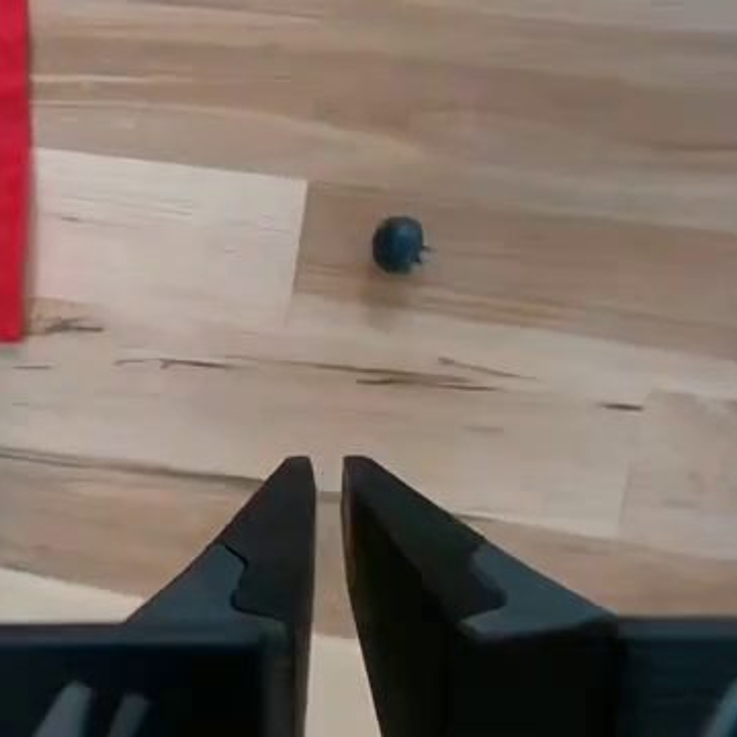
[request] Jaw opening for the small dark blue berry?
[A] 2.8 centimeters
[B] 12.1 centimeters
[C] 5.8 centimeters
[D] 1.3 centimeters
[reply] D
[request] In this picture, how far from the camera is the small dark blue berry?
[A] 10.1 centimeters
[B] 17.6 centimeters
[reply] B
